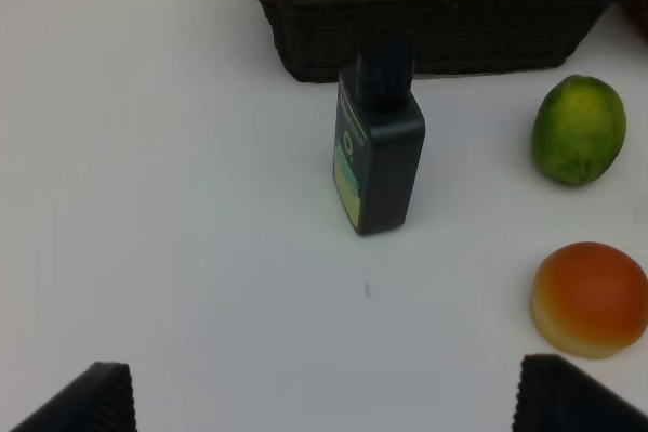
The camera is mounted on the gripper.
Query: Teleop check — nudging the hand 24 cm forward, would it still be short of the green fruit at pixel column 578, row 129?
Result: yep
Query: In a straight line, how far is the peach-like fruit at pixel column 589, row 299 from the fingertips? I need it in centimetres.
Result: 27.2 cm
Query: Does the pump bottle appear on the left or right relative to the tool tip?
Result: right
Query: How far does the hand have to reach forward to get level with the pump bottle? I need it in centimetres.
Result: 24.0 cm
Query: Looking at the image, is the green fruit at pixel column 578, row 129 situated on the gripper's left or right?
Result: right
